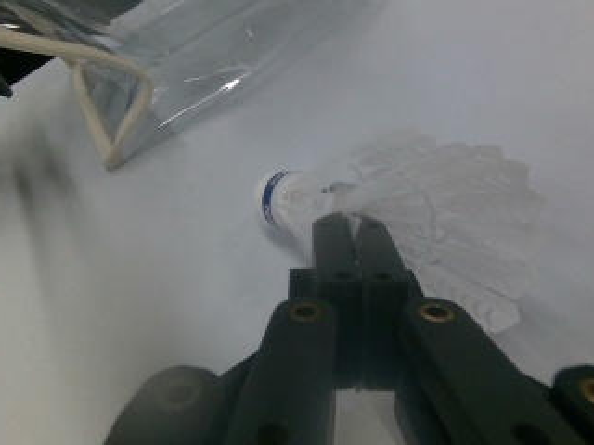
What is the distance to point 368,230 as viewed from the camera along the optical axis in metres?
0.11

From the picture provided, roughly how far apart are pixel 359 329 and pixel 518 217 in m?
0.07

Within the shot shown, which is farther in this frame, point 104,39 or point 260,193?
point 104,39

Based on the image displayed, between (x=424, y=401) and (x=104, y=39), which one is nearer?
(x=424, y=401)

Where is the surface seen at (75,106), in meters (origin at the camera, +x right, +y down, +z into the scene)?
(-0.193, -0.101, 0.355)

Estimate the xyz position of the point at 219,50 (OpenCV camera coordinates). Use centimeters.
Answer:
(-6.0, -13.4, 31.5)

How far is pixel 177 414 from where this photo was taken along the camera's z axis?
0.173 ft

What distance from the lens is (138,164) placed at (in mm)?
265

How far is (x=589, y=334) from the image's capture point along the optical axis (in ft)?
0.39

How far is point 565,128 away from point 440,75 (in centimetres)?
7.0

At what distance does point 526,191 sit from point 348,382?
0.09 meters

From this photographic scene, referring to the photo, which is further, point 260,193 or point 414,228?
point 260,193

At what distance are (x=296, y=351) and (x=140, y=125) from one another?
270mm

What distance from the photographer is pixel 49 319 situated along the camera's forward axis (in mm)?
213

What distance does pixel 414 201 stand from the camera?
0.13 m

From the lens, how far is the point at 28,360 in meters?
0.20

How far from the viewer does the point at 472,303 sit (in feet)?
0.38
